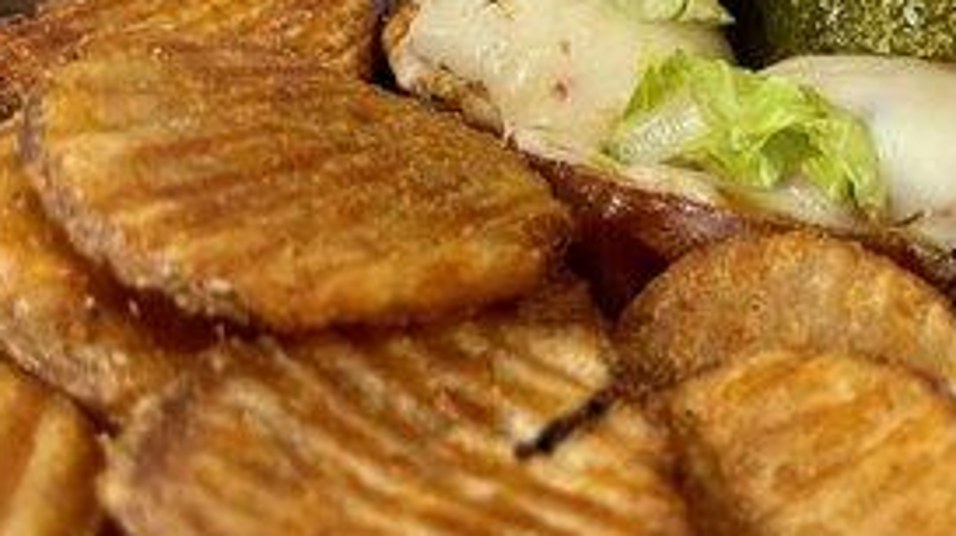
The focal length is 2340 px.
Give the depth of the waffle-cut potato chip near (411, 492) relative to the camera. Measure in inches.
9.4 in, roughly.
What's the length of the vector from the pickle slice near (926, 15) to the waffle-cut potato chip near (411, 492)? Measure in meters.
Estimated: 0.133 m.
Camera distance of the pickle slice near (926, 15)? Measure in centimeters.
Somewhere near 34.4 cm.
